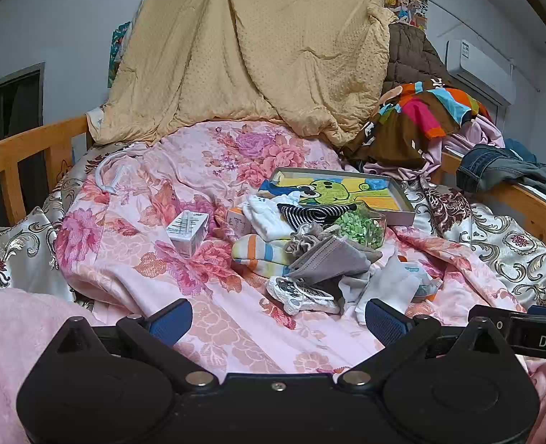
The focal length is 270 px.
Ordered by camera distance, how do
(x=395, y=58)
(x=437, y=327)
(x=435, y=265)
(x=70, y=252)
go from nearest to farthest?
(x=437, y=327) → (x=70, y=252) → (x=435, y=265) → (x=395, y=58)

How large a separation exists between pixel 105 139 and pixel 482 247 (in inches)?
39.68

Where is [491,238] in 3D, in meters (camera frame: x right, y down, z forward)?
(0.453, 0.026, 0.420)

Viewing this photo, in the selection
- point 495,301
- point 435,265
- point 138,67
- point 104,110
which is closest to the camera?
point 495,301

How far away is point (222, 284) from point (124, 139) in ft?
2.207

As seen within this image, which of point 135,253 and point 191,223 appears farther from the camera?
point 191,223

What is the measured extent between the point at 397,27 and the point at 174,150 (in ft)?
3.380

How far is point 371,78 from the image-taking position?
864 millimetres

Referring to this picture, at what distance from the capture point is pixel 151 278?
0.242 m

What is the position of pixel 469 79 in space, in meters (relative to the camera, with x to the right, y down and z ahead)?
(1.339, -1.012, 1.279)

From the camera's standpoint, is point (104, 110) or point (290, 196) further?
point (104, 110)

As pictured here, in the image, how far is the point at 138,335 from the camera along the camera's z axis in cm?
7.7

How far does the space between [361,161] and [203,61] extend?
721 mm

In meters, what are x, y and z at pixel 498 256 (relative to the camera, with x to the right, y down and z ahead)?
(0.425, 0.058, 0.372)

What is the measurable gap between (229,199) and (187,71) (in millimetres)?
690

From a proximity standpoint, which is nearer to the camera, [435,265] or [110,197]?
[110,197]

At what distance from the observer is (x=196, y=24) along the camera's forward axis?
35.82 inches

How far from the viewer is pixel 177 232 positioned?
1.283 ft

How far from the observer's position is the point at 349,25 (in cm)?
97.8

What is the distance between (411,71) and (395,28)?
0.757 ft

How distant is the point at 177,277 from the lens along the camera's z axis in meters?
0.258

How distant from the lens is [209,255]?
15.80 inches

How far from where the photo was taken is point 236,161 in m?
0.801
